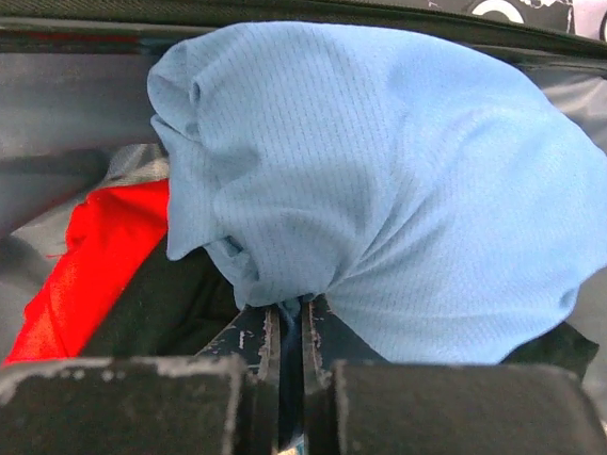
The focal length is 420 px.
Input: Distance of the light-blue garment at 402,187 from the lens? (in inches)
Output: 4.5
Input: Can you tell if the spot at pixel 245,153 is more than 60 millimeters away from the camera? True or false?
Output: True.
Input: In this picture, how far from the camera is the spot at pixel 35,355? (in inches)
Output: 5.7
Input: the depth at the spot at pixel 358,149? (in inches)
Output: 4.1
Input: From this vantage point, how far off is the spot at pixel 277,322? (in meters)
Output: 0.099
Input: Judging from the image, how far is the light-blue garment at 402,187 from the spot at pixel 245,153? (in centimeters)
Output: 4.3
